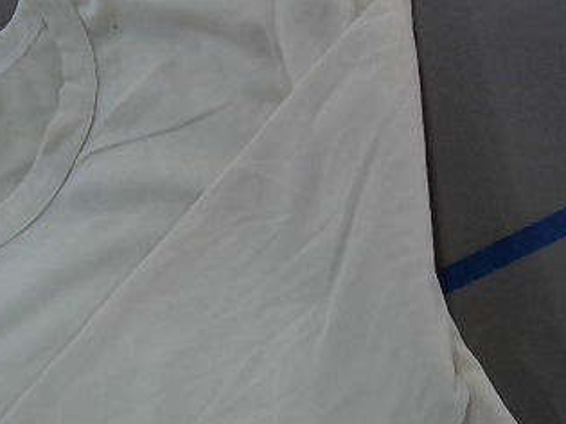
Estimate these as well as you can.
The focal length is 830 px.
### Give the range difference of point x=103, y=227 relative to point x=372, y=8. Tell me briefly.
58 mm behind.

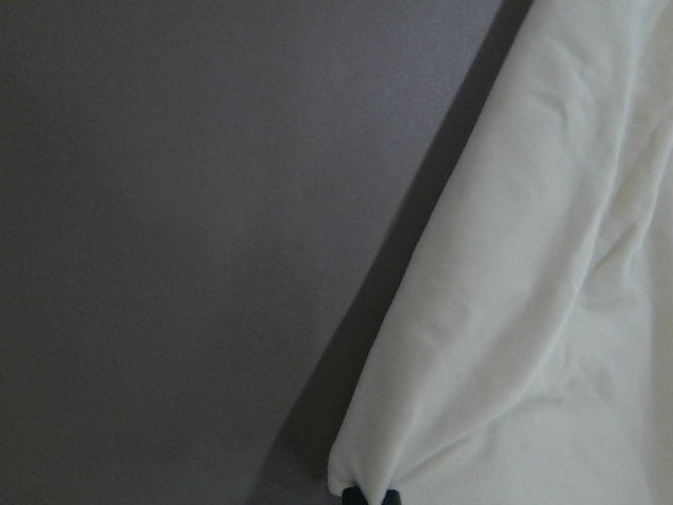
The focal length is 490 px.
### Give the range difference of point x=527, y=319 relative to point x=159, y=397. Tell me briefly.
50 mm behind.

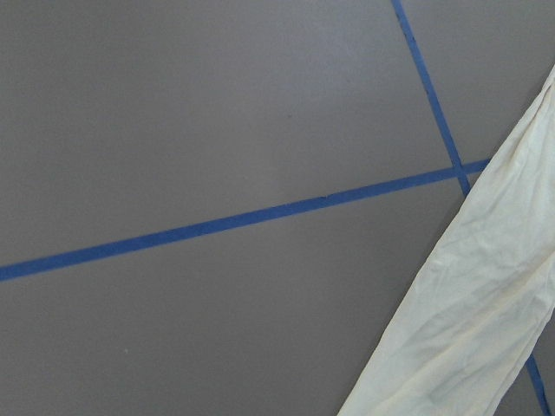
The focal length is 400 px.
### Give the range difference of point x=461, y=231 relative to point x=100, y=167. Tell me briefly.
57 mm behind.

